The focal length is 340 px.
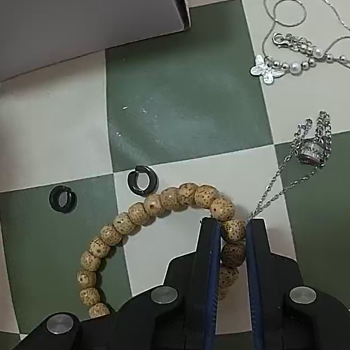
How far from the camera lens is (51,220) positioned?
0.17 m

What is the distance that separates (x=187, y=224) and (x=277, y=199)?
0.04 m

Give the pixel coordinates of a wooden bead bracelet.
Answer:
(147,209)

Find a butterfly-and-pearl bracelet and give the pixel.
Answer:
[293,65]

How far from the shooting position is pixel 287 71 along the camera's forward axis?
0.483 feet

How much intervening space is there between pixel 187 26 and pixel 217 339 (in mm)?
151

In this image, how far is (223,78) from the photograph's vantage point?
15.5cm

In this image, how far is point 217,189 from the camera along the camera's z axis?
0.490ft

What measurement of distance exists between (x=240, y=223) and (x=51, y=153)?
0.10 m

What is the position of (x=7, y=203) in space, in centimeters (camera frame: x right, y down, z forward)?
(-9.6, 1.7, 17.6)

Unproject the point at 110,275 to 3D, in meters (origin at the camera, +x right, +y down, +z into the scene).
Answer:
(-0.032, 0.048, 0.156)

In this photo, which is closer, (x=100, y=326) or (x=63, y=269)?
(x=100, y=326)

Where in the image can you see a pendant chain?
[312, 148]

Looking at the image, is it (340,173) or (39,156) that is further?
(39,156)

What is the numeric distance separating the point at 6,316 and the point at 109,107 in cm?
13.5

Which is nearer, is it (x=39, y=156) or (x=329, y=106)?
(x=329, y=106)

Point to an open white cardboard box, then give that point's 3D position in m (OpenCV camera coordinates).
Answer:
[42, 11], at (-0.062, -0.070, 0.130)

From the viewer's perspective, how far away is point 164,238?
0.15m

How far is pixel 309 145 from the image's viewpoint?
142 millimetres

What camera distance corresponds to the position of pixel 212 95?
15.5cm

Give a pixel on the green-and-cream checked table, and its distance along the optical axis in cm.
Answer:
[180,93], 15.8 cm

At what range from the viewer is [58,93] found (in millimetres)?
175
